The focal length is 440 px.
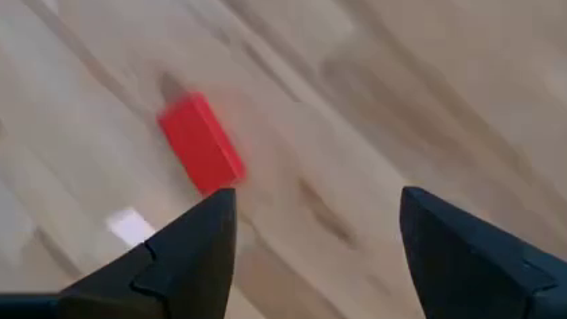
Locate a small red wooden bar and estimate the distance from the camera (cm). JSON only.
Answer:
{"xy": [201, 143], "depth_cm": 27.2}

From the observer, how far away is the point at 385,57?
0.796 ft

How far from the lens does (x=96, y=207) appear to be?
0.31 metres

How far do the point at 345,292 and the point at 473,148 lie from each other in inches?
4.59

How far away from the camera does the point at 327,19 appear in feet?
0.81

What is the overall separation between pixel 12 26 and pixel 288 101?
0.21 m

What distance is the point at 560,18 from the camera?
0.712ft

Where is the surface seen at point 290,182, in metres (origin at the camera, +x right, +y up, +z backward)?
(0.004, -0.014, -0.272)

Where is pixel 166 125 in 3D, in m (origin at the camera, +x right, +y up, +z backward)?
(-0.076, 0.022, -0.281)

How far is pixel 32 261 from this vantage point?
34.0 cm

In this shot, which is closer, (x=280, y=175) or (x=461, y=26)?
(x=461, y=26)

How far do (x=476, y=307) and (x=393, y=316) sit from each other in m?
0.21

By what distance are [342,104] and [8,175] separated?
0.26 metres

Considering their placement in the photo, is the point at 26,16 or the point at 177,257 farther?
the point at 26,16

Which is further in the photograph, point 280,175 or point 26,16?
point 26,16

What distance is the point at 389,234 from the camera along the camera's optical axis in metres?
0.26

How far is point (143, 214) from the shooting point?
304 mm

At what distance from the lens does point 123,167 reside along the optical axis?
0.989 ft
